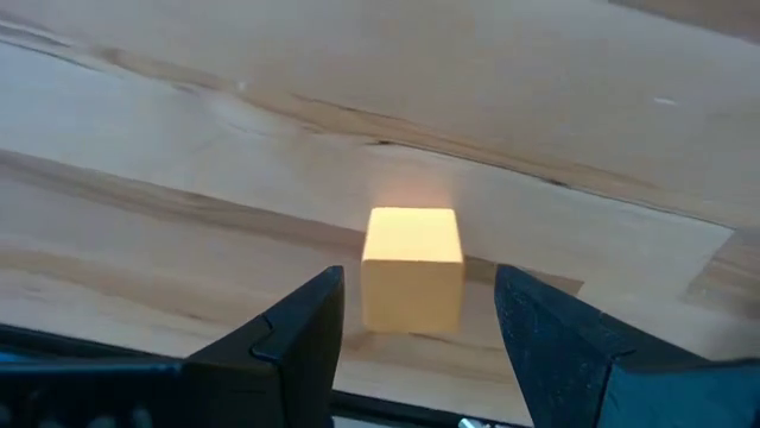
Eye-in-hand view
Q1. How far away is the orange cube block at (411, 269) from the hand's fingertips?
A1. 0.2 inches

